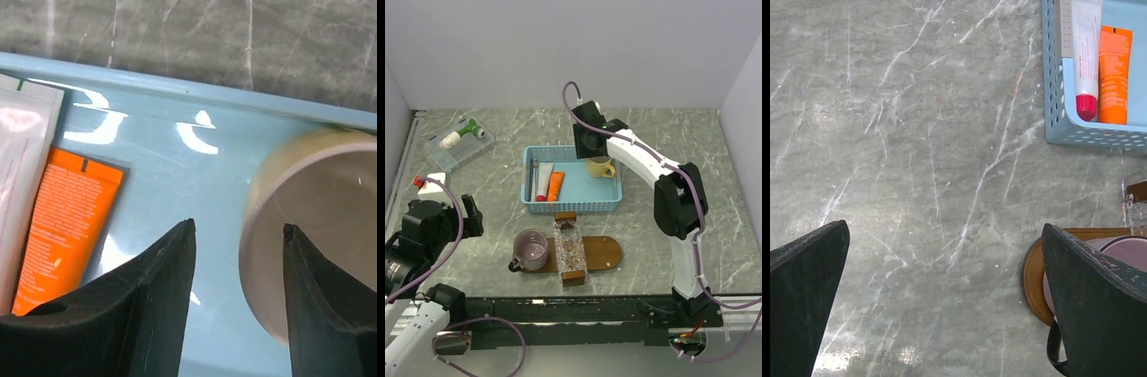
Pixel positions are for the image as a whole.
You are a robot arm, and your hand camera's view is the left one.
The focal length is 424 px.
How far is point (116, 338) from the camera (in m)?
0.07
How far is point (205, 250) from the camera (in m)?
0.25
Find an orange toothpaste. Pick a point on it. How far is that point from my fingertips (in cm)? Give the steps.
Where the fingertips would meet: at (236, 230), depth ≈ 14.9 cm
Orange toothpaste: at (71, 228), depth ≈ 23.1 cm
Ahead = object depth - fingertip depth = 23.1 - 14.9 = 8.2 cm
Right of the fingertips ≈ -9.4 cm
Down from the fingertips ≈ 0.9 cm
Distance = √(ahead² + right² + down²) = √(8.2² + (-9.4)² + 0.9²) = 12.5 cm
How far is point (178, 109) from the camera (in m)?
0.23
